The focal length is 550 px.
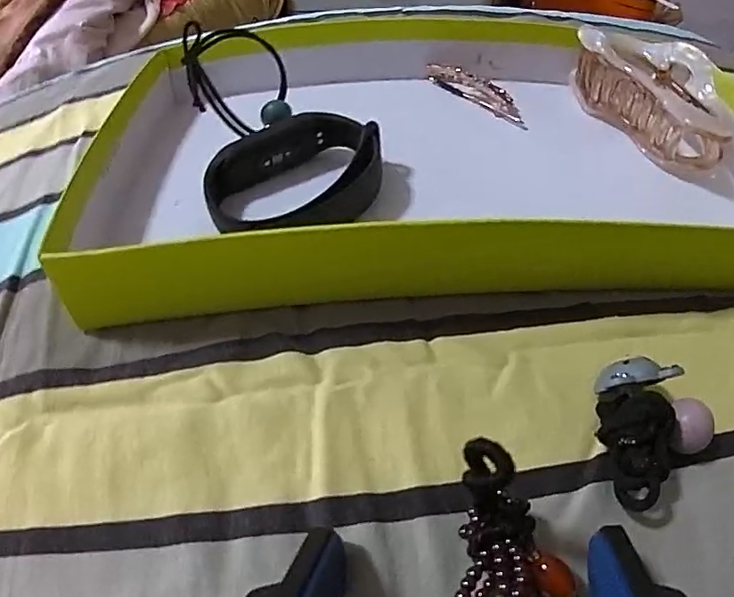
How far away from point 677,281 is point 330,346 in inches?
4.47

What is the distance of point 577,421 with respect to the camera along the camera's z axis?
13.8 centimetres

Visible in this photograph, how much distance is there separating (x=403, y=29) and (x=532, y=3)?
3.211 ft

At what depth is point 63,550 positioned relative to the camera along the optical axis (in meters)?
0.121

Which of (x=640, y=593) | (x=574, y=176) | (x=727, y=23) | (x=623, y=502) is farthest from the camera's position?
(x=727, y=23)

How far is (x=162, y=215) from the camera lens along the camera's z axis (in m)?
0.200

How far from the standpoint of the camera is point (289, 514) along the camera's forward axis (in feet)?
0.413

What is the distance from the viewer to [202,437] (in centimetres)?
14.1

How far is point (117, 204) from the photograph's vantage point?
19.9cm

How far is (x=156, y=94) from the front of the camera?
238mm

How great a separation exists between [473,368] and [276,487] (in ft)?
0.207

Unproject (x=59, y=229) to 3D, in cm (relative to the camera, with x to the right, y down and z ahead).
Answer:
(-10.1, -2.6, 15.8)

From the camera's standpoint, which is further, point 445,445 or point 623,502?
point 445,445

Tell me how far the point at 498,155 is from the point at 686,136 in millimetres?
79

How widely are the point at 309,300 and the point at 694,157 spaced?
0.166 metres

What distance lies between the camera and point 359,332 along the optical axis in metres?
0.160

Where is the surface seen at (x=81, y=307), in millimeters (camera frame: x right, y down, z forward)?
(-92, -1, 159)

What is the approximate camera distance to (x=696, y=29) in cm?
110.9

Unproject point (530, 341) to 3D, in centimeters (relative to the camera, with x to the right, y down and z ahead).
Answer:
(4.8, 1.2, 15.5)

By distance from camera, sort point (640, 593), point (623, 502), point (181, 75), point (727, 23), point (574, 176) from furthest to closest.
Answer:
point (727, 23) → point (181, 75) → point (574, 176) → point (623, 502) → point (640, 593)

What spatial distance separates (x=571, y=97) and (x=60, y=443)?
261 millimetres

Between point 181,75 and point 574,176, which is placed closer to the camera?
point 574,176

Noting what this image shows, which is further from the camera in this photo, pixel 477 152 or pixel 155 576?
pixel 477 152
